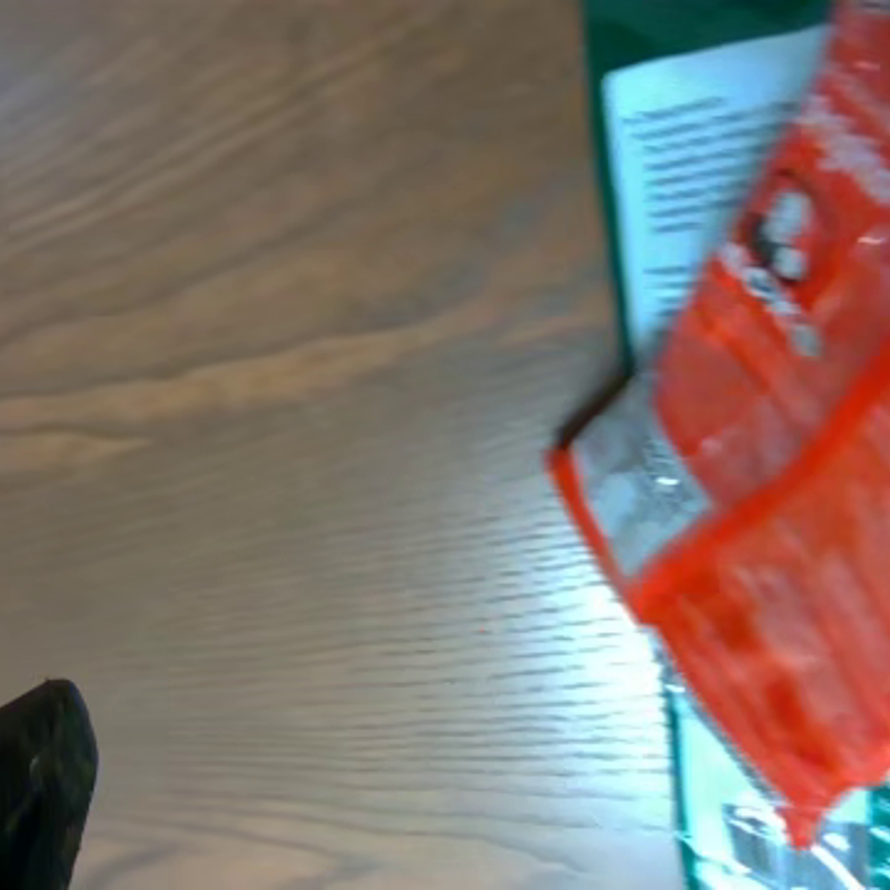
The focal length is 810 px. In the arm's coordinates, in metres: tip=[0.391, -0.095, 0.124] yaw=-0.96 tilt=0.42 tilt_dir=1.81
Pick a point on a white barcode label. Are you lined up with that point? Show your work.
White barcode label: at (646, 503)
Spot straight below the gripper: (628, 508)
Gap right in the image ≈ 0.004 m
Gap up in the image ≈ 0.002 m
Image right, in the arm's axes = (cos(yaw), sin(yaw)) = (cos(-0.96), sin(-0.96)) = (0.574, -0.819)
Image up, in the arm's axes = (-sin(yaw), cos(yaw)) = (0.819, 0.574)
Move = gap right × image right + gap up × image up = 0.004 × (0.574, -0.819) + 0.002 × (0.819, 0.574) = (0.004, -0.002) m
New position = tip + move = (0.391, -0.095) + (0.004, -0.002) = (0.395, -0.097) m
Distance to move = √(0.004² + (-0.002)²) = 0.004 m
Lined up (within 0.02 m)? 0.004 < 0.02, so yes
